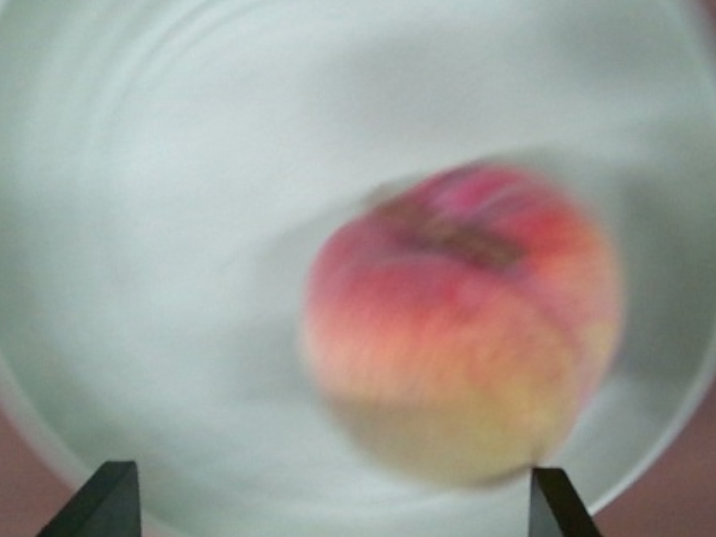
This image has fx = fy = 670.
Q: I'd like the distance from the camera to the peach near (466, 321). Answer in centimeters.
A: 17.0 centimeters.
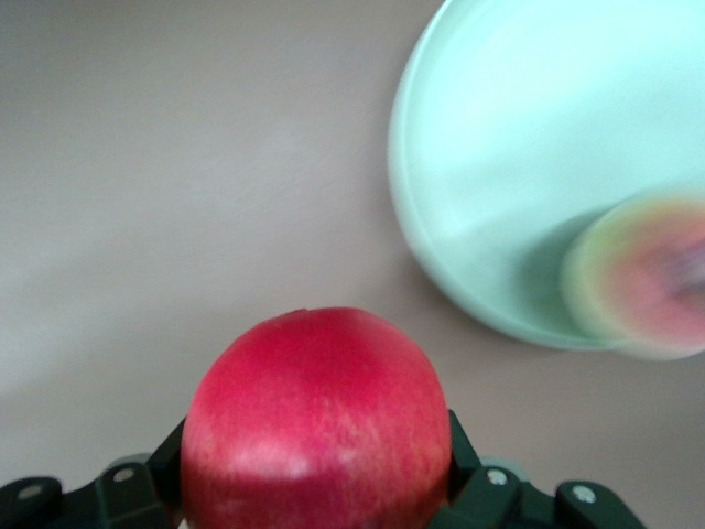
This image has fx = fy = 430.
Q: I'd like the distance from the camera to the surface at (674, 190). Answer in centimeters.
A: 23.9 centimeters.
